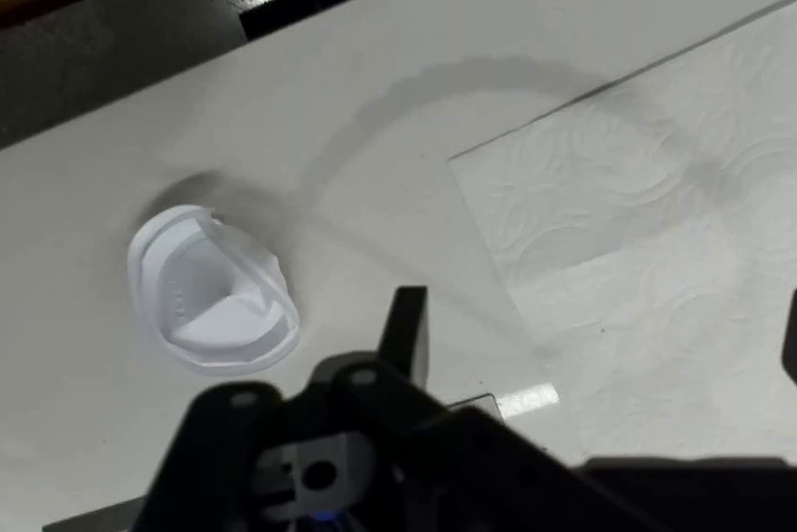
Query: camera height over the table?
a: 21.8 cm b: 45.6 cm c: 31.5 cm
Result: c: 31.5 cm
